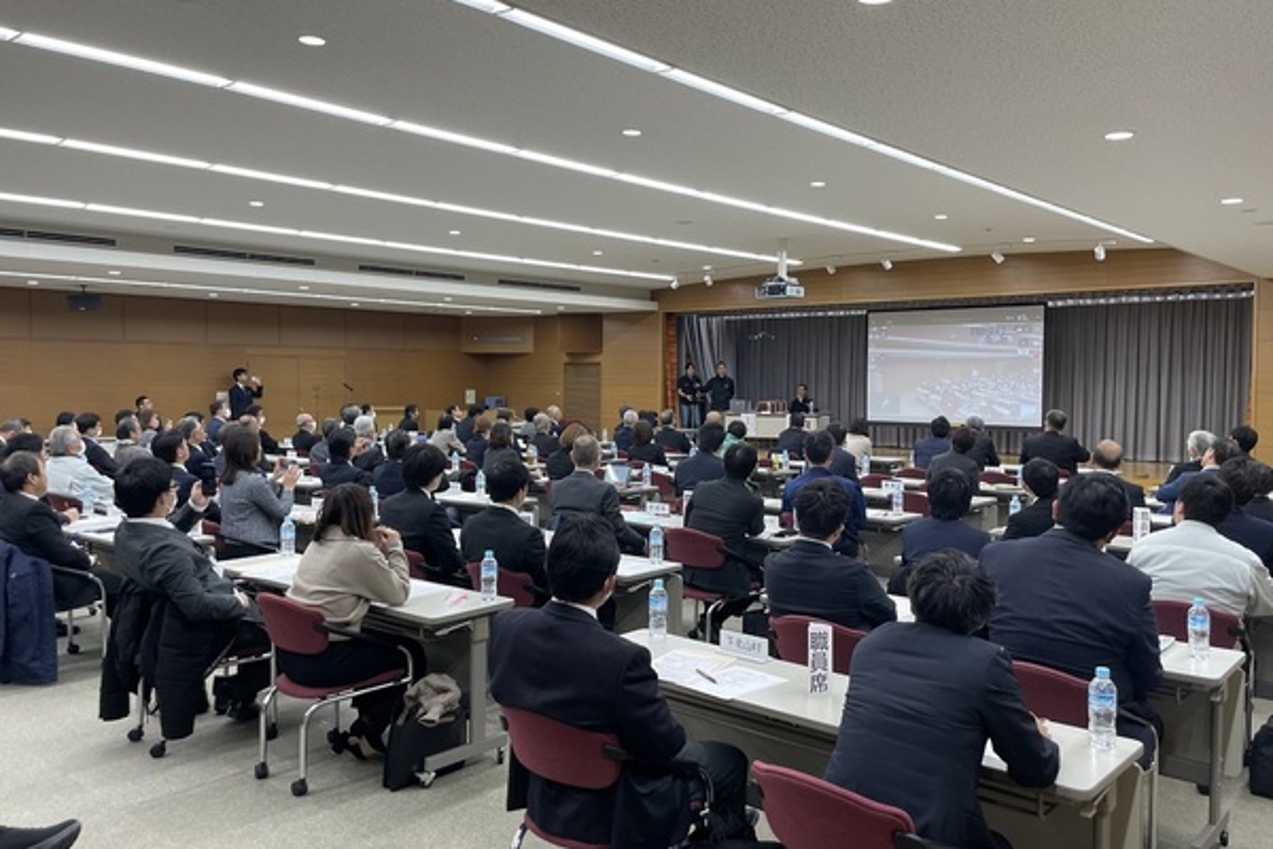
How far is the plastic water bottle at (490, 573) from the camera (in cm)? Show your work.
Edges: (489, 549), (488, 596)
Real span ≈ 23.2 cm
Span in pixels = √((489 − 488)² + (596 − 549)²) = 47 px
Focal length ≈ 950 px
Distance from the camera = focal length × real span ÷ span in pixels = 950 × 23.2 ÷ 47 = 468.9 cm
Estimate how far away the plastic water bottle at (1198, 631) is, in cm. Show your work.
Edges: (1198, 597), (1198, 659)
Real span ≈ 22.7 cm
Span in pixels = 659 − 597 = 62 px
Distance from the camera = focal length × real span ÷ span in pixels = 950 × 22.7 ÷ 62 = 347.8 cm
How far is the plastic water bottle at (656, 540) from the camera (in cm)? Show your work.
Edges: (656, 524), (656, 560)
Real span ≈ 21.0 cm
Span in pixels = 560 − 524 = 36 px
Distance from the camera = focal length × real span ÷ span in pixels = 950 × 21.0 ÷ 36 = 554.2 cm
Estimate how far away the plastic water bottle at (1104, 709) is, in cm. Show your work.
Edges: (1102, 666), (1102, 751)
Real span ≈ 23.7 cm
Span in pixels = 751 − 666 = 85 px
Distance from the camera = focal length × real span ÷ span in pixels = 950 × 23.7 ÷ 85 = 264.9 cm
